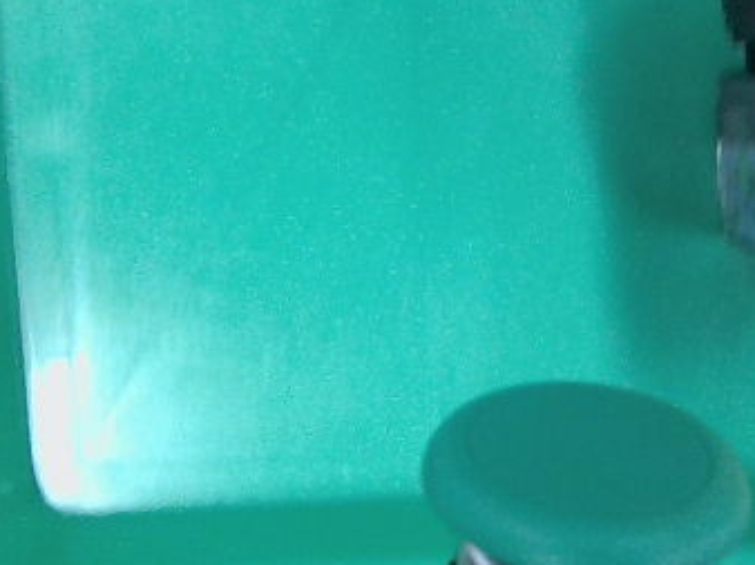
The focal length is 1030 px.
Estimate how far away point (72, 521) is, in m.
0.268
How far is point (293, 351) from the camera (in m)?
0.268
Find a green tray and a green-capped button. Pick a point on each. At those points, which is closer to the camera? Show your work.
Green tray: pixel (293, 115), depth ≈ 26.2 cm
Green-capped button: pixel (593, 487), depth ≈ 12.8 cm
Depths: 12.8 < 26.2
Closer to the camera: green-capped button
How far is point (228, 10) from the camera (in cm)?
25.9
